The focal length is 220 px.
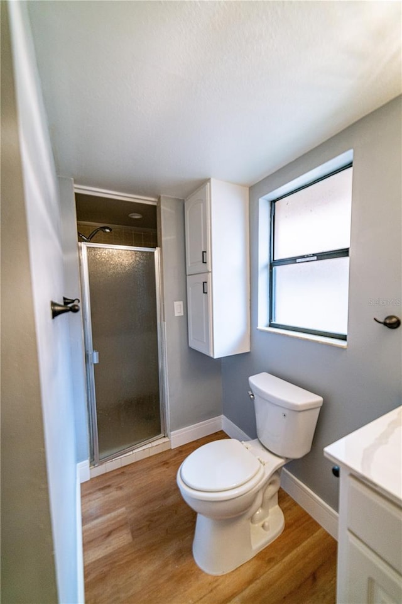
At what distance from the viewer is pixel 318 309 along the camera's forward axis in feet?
4.51

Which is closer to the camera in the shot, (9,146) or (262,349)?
(9,146)

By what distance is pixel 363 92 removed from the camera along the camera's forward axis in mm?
906

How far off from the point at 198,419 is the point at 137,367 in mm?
747

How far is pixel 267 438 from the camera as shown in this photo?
52.4 inches

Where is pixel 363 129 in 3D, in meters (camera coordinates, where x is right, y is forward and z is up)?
(0.75, 1.04, 0.80)

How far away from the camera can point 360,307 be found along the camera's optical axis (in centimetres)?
108

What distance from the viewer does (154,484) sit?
161 centimetres

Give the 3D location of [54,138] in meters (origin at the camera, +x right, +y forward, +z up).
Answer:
(-0.73, 1.12, 0.82)

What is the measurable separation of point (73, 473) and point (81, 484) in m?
0.41

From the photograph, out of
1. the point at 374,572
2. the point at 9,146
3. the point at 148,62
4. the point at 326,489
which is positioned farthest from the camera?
the point at 326,489

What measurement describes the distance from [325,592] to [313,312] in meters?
1.30

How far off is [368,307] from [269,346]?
0.70 metres

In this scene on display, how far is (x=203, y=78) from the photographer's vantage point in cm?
84

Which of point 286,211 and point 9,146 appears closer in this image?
point 9,146

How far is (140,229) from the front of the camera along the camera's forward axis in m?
2.65

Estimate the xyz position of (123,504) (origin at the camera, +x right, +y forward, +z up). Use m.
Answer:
(-0.50, 1.46, -1.31)

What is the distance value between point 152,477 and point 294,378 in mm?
1276

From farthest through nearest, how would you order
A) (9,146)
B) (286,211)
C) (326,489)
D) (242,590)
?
(286,211), (326,489), (242,590), (9,146)

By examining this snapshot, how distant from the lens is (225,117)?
3.36ft

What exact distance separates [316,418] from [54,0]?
1.89 m

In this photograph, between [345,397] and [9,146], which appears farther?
[345,397]

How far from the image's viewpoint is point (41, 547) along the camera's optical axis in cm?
48
